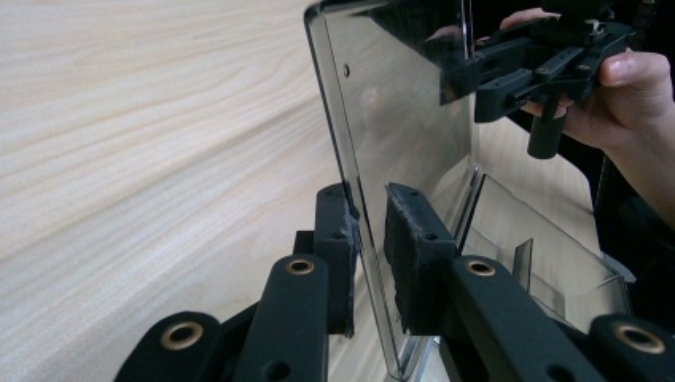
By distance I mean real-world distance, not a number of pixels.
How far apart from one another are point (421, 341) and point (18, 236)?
17.1 centimetres

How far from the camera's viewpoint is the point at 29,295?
13.5 centimetres

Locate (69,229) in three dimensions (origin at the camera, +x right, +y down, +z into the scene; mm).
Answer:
(-122, 18, 156)

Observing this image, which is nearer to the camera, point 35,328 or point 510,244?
point 35,328

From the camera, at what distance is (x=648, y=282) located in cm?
45.3

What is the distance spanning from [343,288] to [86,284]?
5.03 inches

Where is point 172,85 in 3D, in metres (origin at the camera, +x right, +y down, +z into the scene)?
(-0.118, -0.076, 0.247)

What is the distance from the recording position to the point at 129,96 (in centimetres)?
22.3

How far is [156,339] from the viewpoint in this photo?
0.05 metres

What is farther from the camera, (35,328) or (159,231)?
(159,231)

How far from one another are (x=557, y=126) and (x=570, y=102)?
3.3 cm

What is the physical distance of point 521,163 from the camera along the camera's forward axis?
415mm

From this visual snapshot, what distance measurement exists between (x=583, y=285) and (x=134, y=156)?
0.33 metres

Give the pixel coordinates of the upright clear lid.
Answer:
[397,136]

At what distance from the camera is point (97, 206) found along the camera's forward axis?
16.8cm

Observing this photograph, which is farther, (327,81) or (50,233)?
(50,233)

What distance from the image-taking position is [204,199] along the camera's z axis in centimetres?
19.6

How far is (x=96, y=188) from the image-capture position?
0.17 metres
